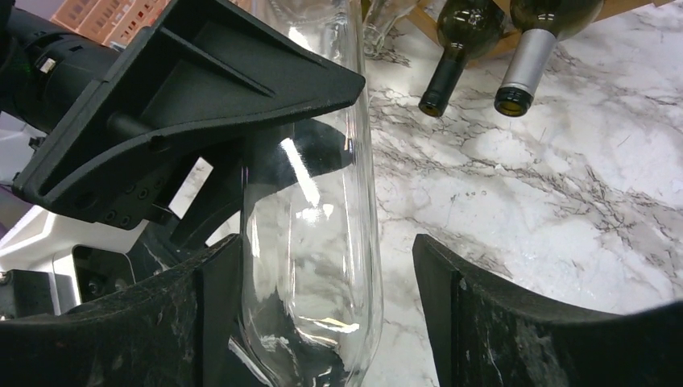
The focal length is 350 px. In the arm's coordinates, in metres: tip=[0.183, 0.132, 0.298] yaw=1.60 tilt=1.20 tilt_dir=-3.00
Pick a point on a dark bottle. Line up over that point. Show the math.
Dark bottle: pixel (548, 20)
Spot straight below the gripper: (331, 240)
Gap right in the picture: about 0.147 m
Gap up in the picture: about 0.197 m
Picture right, in the arm's axes = (cos(yaw), sin(yaw)) = (cos(1.60), sin(1.60)) = (-0.029, 1.000)
Picture up, in the arm's axes = (-sin(yaw), cos(yaw)) = (-1.000, -0.029)
Move = gap right * picture right + gap up * picture up = 0.147 * (-0.029, 1.000) + 0.197 * (-1.000, -0.029) = (-0.201, 0.141) m
Target = tip + move = (0.183, 0.132) + (-0.201, 0.141) = (-0.018, 0.273) m
Length of the move = sqrt((-0.201)^2 + 0.141^2) = 0.246 m
Already lined up (within 0.02 m)? 0.246 >= 0.02, so no
